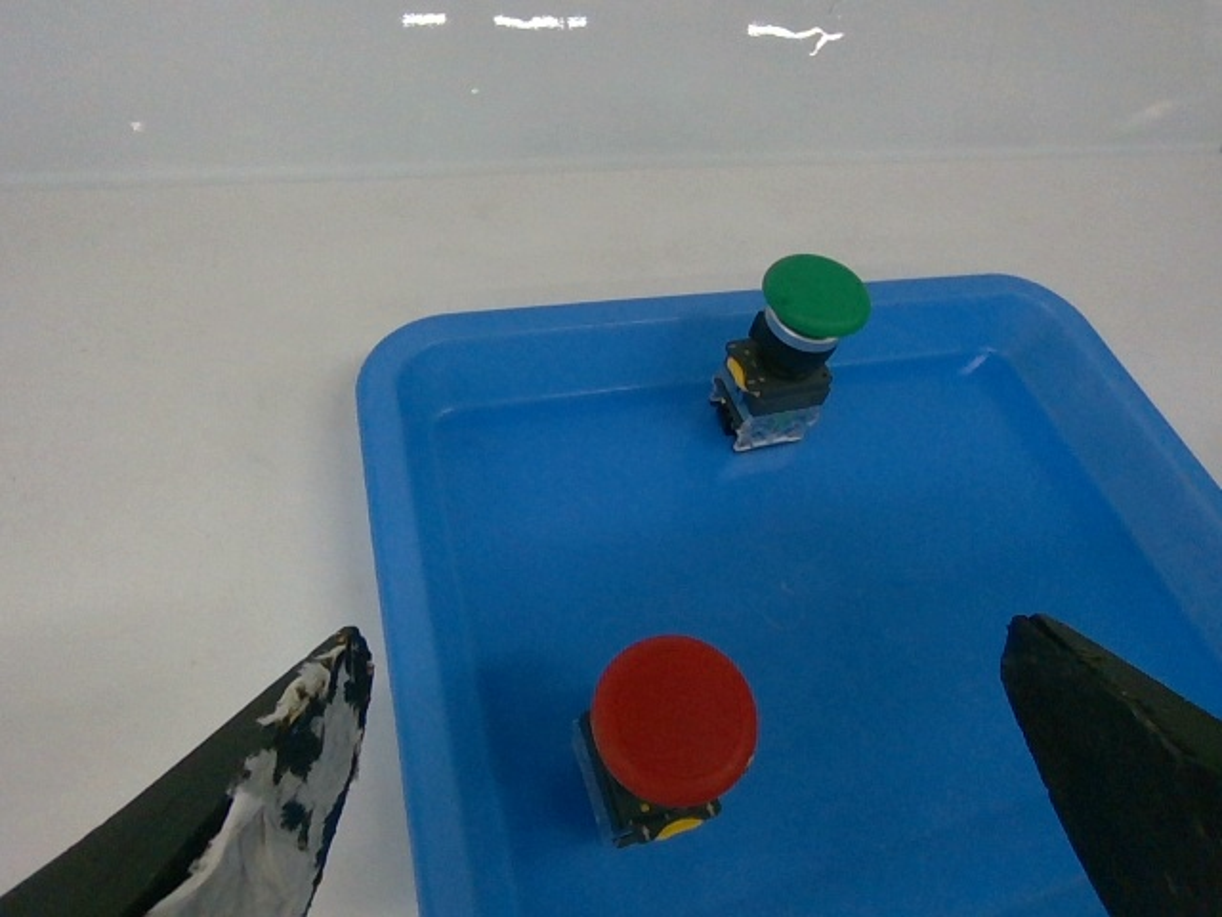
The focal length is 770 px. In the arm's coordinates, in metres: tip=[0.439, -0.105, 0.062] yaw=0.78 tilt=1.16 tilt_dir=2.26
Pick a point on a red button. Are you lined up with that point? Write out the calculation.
Red button: at (671, 721)
Spot straight below the gripper: (571, 851)
Gap right in the picture ≈ 0.015 m
Gap up in the picture ≈ 0.016 m
Picture right, in the arm's axes = (cos(yaw), sin(yaw)) = (cos(0.78), sin(0.78)) = (0.711, 0.703)
Picture up, in the arm's axes = (-sin(yaw), cos(yaw)) = (-0.703, 0.711)
Move = gap right * picture right + gap up * picture up = 0.015 * (0.711, 0.703) + 0.016 * (-0.703, 0.711) = (-0.001, 0.022) m
New position = tip + move = (0.439, -0.105) + (-0.001, 0.022) = (0.438, -0.083) m
Distance to move = sqrt((-0.001)^2 + 0.022^2) = 0.022 m
Lined up (within 0.02 m)? 0.022 >= 0.02, so no
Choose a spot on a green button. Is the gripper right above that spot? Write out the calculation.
Green button: at (816, 297)
Spot straight below the gripper: (571, 851)
Gap right in the picture ≈ 0.075 m
Gap up in the picture ≈ 0.165 m
Picture right, in the arm's axes = (cos(yaw), sin(yaw)) = (cos(0.78), sin(0.78)) = (0.711, 0.703)
Picture up, in the arm's axes = (-sin(yaw), cos(yaw)) = (-0.703, 0.711)
Move = gap right * picture right + gap up * picture up = 0.075 * (0.711, 0.703) + 0.165 * (-0.703, 0.711) = (-0.063, 0.170) m
New position = tip + move = (0.439, -0.105) + (-0.063, 0.170) = (0.376, 0.065) m
Distance to move = sqrt((-0.063)^2 + 0.170^2) = 0.181 m
Lined up (within 0.02 m)? 0.181 >= 0.02, so no
